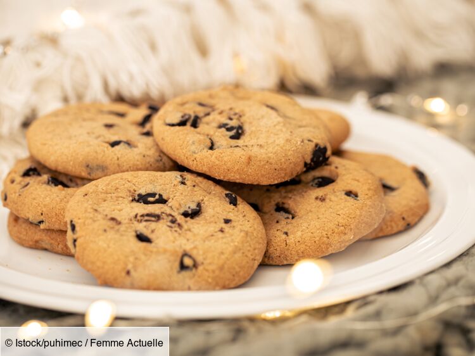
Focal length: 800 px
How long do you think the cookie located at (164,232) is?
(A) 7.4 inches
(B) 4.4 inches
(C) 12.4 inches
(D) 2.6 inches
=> D
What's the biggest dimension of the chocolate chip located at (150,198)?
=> 0.5 inches
